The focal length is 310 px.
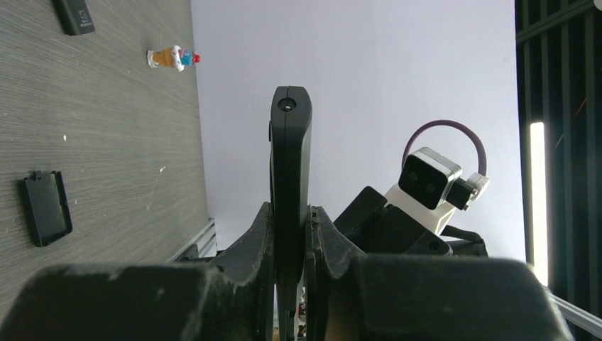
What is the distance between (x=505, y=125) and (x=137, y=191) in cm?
97.0

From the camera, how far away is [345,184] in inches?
34.12

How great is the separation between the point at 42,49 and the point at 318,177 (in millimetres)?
665

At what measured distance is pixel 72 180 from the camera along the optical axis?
0.294 metres

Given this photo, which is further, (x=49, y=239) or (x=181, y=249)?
(x=181, y=249)

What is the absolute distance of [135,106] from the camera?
0.437 metres

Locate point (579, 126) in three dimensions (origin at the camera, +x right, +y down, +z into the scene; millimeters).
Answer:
(1918, -306, 2086)

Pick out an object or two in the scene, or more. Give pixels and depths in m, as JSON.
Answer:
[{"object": "battery cover", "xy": [45, 207], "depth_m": 0.252}, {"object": "remote control", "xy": [289, 163], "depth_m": 0.095}]

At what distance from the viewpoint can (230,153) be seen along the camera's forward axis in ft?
2.746

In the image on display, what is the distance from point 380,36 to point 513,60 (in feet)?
1.335

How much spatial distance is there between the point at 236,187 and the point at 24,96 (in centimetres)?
60.9

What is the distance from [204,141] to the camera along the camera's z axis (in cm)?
82.9

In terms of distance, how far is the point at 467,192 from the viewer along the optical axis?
0.255 metres

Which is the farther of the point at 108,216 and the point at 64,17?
the point at 108,216

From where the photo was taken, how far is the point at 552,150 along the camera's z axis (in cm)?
222.6

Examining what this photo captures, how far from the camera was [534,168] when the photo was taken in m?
2.351

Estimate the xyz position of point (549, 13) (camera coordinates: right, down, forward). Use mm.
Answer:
(1857, -1174, 2263)

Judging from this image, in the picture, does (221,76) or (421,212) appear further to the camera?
(221,76)
